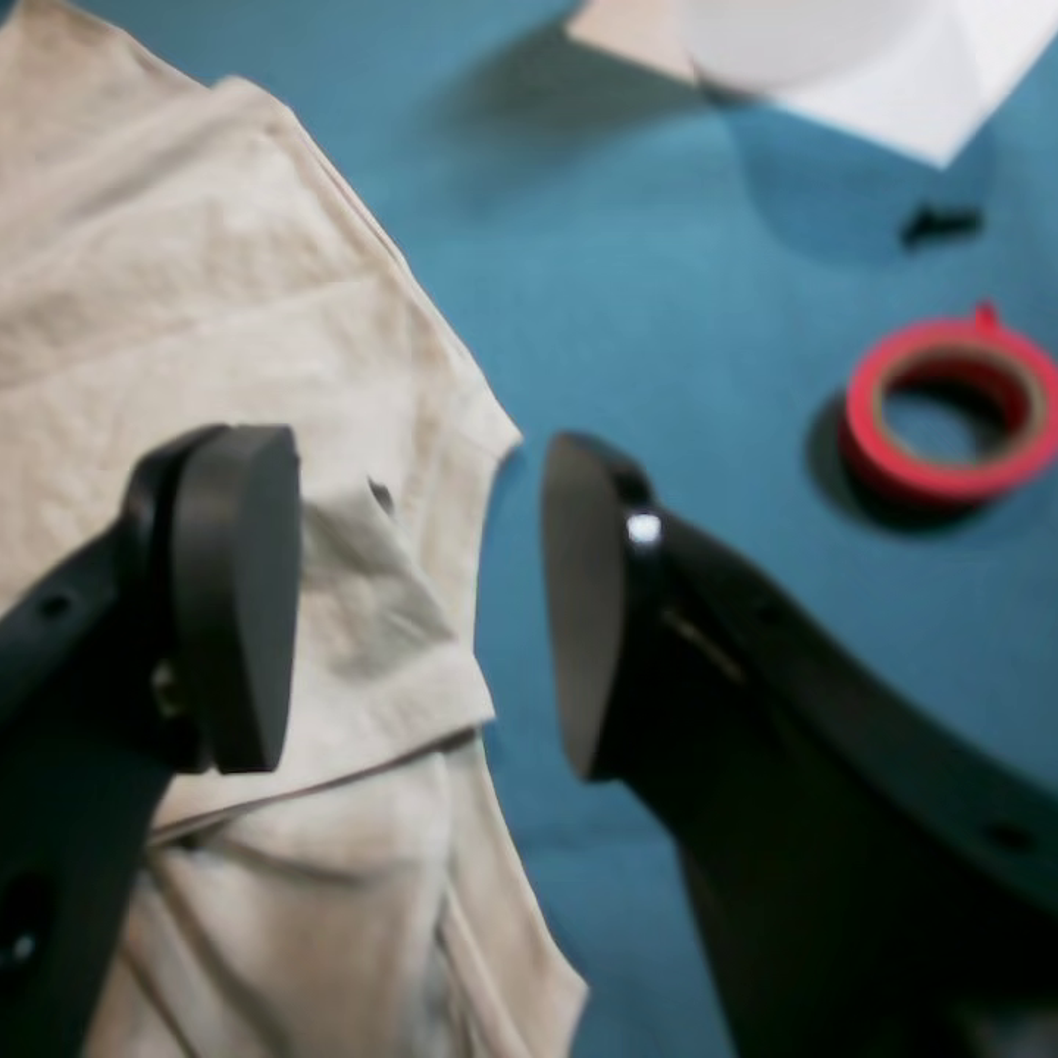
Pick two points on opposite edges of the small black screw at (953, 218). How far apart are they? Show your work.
True size ≈ 2.2 cm
Opposite edges: (903, 231), (980, 211)
Size in the image = √((980 - 903)² + (231 - 211)²) = 80 px
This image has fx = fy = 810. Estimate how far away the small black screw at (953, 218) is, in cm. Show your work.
Depth = focal length · true size / size in the image = 810 · 2.2 / 80 = 22.3 cm
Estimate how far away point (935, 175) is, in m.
0.24
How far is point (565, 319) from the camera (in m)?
0.26
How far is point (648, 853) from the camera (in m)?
0.20
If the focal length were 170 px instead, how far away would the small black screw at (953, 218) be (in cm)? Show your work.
Depth = focal length · true size / size in the image = 170 · 2.2 / 80 = 4.7 cm
